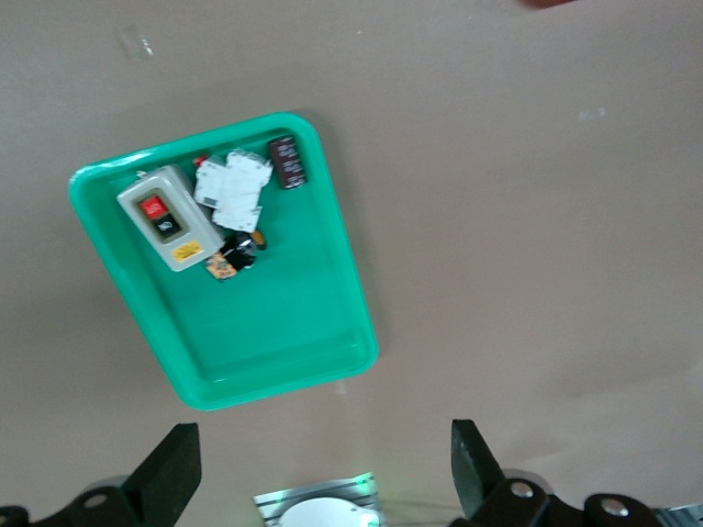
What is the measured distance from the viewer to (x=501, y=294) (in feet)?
1.812

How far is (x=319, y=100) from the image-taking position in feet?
1.427

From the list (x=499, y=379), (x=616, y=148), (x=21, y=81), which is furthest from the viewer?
(x=499, y=379)

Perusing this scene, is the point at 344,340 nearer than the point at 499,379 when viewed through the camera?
Yes

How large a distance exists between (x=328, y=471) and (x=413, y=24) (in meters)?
0.622

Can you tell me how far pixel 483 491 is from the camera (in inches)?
4.44

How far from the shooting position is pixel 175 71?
41.3 centimetres

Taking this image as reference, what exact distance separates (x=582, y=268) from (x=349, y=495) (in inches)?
19.82

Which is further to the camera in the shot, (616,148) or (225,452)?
(225,452)

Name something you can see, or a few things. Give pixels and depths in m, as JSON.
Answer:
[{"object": "green tray", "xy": [276, 329], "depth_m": 0.547}]

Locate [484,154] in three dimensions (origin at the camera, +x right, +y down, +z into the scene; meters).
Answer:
(0.145, -0.127, 0.473)

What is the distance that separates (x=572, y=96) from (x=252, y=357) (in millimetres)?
490

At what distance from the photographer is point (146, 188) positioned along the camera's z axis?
1.346 feet

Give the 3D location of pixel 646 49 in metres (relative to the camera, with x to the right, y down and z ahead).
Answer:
(0.303, -0.227, 0.439)

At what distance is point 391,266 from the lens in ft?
1.714

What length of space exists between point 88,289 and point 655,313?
2.428 feet

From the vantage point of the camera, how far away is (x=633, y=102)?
46.0cm

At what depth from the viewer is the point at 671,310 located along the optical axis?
0.585 meters
